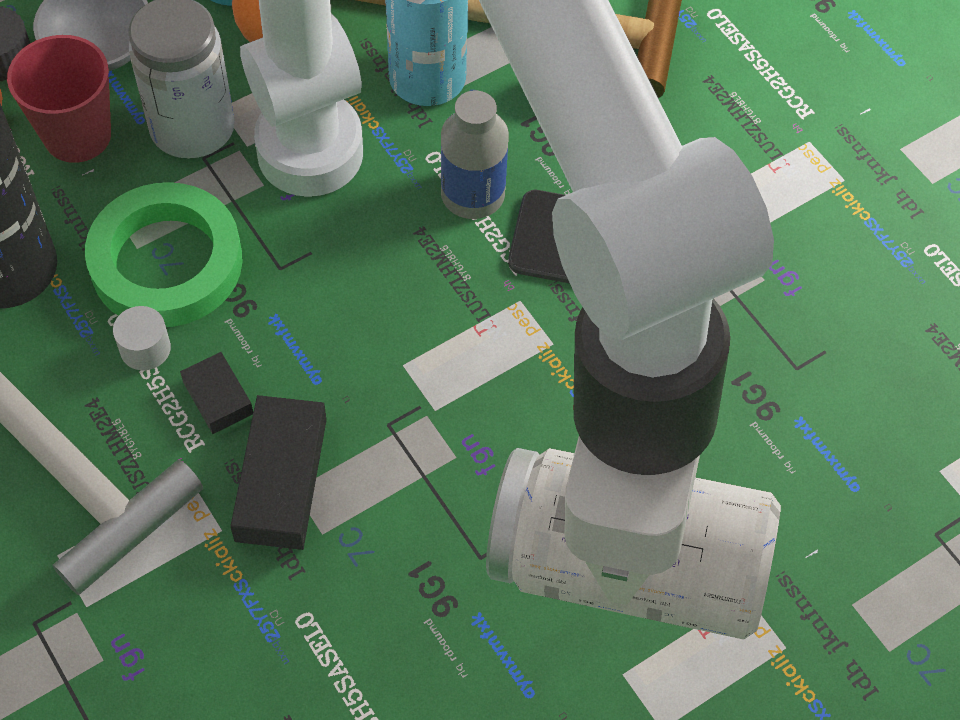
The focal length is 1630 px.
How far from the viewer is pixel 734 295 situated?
1228 millimetres

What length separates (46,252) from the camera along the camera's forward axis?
3.929 feet

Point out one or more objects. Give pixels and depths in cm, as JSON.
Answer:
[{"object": "block", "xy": [217, 392], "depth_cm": 115.8}, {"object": "cup", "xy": [61, 86], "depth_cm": 127.2}]

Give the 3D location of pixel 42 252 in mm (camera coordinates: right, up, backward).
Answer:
(-320, 79, -1190)

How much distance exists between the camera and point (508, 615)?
1100 mm

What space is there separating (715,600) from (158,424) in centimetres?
47.1

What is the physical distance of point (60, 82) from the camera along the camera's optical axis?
1269 millimetres

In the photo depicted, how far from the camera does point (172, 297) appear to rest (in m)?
1.188

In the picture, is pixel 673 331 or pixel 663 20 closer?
pixel 673 331

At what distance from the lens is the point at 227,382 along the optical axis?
1162 mm

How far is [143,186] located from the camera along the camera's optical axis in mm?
1235

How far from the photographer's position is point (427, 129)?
1.297 m

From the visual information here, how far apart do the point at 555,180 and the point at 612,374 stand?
0.575 metres

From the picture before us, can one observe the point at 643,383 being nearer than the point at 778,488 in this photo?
Yes

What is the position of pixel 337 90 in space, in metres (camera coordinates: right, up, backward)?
(-0.103, 0.195, -1.177)

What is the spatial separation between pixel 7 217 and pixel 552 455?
1.491 ft

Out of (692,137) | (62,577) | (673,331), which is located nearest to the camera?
(673,331)

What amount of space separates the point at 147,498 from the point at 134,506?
10 mm
